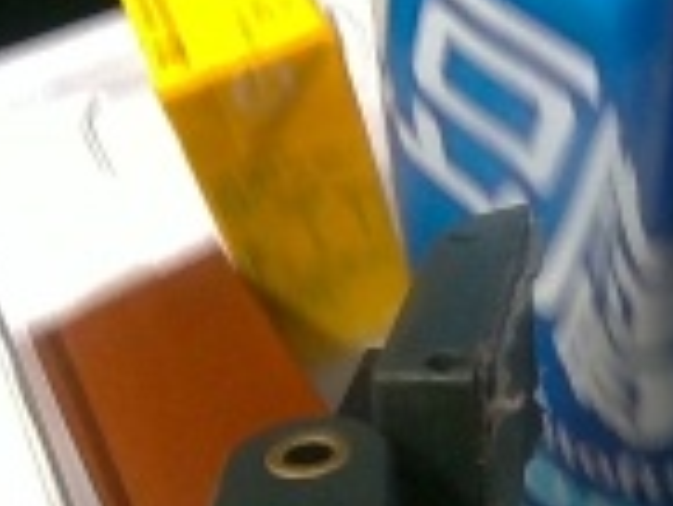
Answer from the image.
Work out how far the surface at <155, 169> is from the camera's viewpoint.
385 mm
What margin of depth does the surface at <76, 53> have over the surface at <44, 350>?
191 mm
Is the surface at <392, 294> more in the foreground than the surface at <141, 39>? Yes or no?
no
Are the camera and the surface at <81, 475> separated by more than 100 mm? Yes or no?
yes
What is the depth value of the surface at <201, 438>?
226 mm
